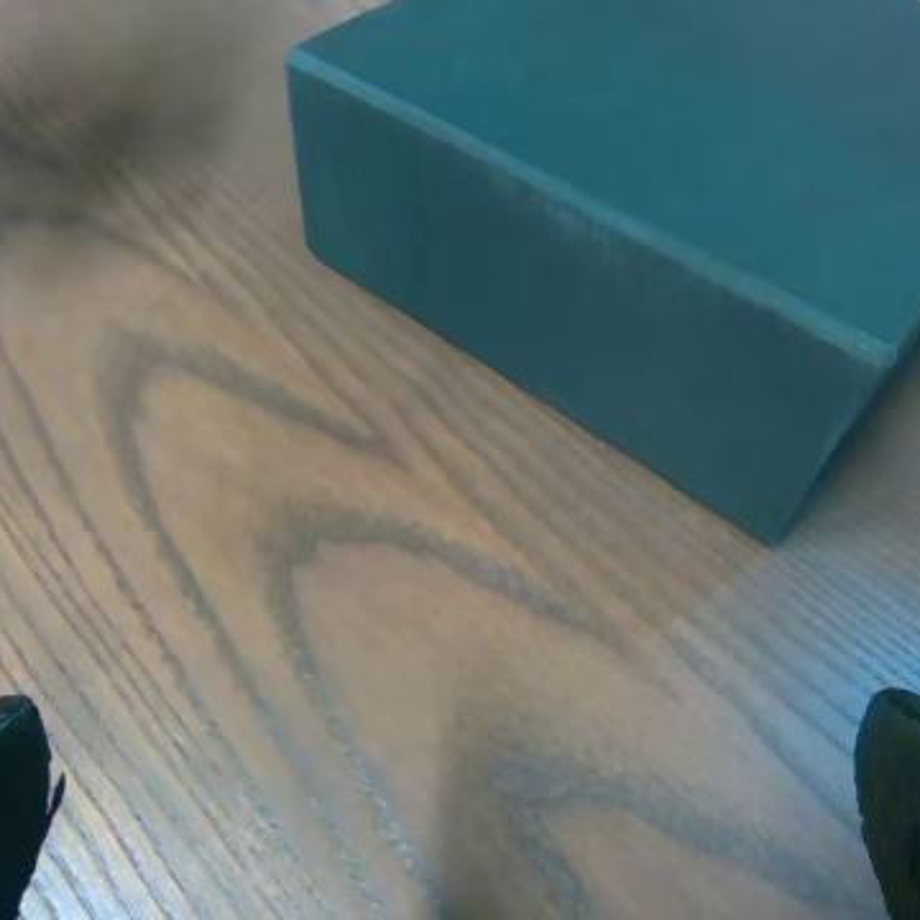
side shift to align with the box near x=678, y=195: Right: 6.2 cm.
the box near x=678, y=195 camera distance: 21.7 cm.
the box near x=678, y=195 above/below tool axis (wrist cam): Up: 4.3 cm.
